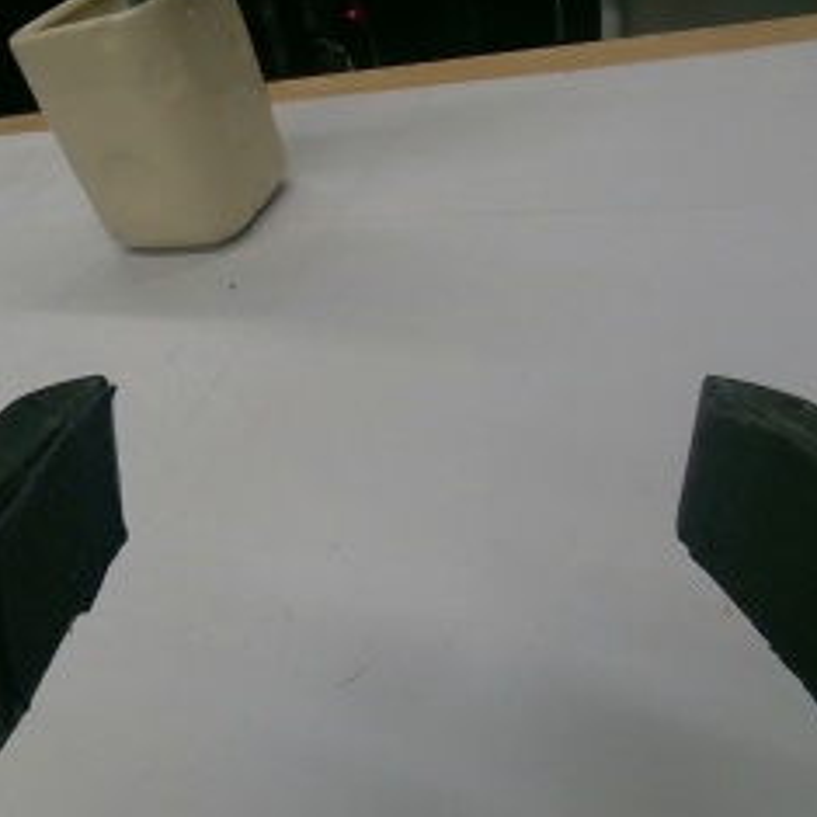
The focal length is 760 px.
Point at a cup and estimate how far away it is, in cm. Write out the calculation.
Location: (158, 130)
Endpoints: (68, 156), (257, 70)
Apparent span = sqrt((257 - 68)**2 + (156 - 70)**2) = 208 px
Physical span ~ 9.4 cm
Distance = focal length * physical span / apparent span = 760 * 9.4 / 208 = 34.3 cm
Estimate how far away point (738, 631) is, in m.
0.163
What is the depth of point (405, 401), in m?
0.245
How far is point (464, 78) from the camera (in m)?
0.494
